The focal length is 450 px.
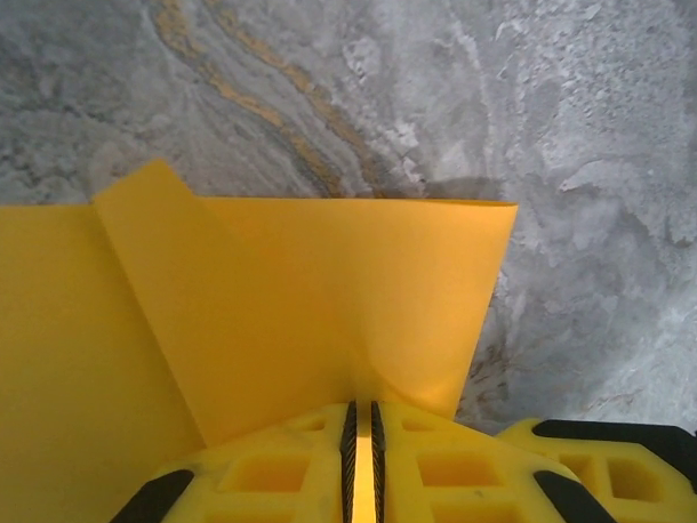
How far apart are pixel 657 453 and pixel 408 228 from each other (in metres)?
0.086

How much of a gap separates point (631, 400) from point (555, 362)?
101mm

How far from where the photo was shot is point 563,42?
0.094 m

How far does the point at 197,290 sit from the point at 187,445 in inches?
1.06

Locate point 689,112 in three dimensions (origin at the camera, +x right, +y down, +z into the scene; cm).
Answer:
(11.1, -4.9, 14.3)

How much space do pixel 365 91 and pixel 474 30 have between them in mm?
26

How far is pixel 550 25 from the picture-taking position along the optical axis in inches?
3.54

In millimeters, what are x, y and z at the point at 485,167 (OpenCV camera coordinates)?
(29, -20, 93)

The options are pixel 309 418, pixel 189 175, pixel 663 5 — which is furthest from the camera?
pixel 663 5

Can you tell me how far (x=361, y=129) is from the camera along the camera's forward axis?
7.2 centimetres

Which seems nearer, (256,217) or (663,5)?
(256,217)

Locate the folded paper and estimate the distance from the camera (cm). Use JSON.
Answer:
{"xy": [305, 314], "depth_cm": 7.6}

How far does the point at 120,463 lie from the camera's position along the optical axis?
0.219 feet

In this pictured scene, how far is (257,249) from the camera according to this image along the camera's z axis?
6.7cm

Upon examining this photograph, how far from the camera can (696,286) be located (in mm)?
213

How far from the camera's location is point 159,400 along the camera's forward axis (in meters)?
0.067

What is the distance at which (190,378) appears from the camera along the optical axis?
0.222 feet

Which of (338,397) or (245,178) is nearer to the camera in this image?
(245,178)
